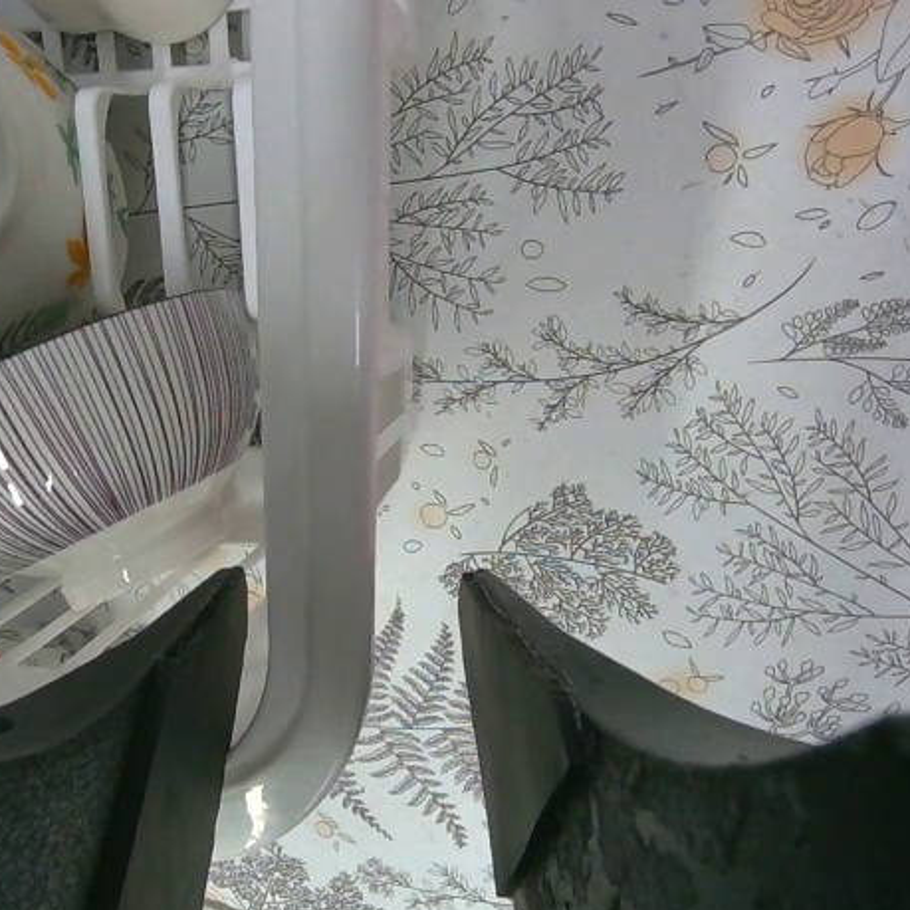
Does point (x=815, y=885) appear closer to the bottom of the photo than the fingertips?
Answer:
yes
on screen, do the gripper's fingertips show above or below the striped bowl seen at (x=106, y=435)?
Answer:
below
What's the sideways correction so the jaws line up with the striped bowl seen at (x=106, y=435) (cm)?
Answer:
left: 5.5 centimetres
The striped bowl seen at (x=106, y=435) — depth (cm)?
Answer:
17.1 centimetres
